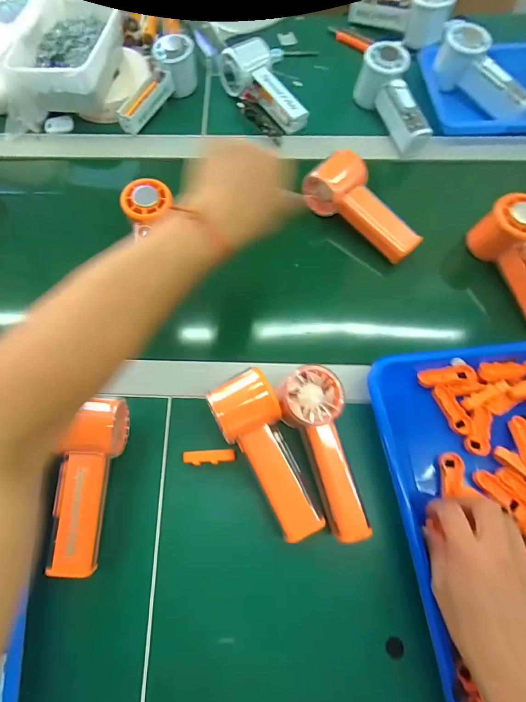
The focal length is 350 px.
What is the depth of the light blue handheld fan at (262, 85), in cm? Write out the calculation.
Edge pixels: (247, 38), (290, 134)
True span ~ 15.1 cm
Span in pixels = sqrt((290 - 247)**2 + (134 - 38)**2) = 105 px
Distance from the camera = focal length * true span / span in pixels = 350 * 15.1 / 105 = 50.3 cm
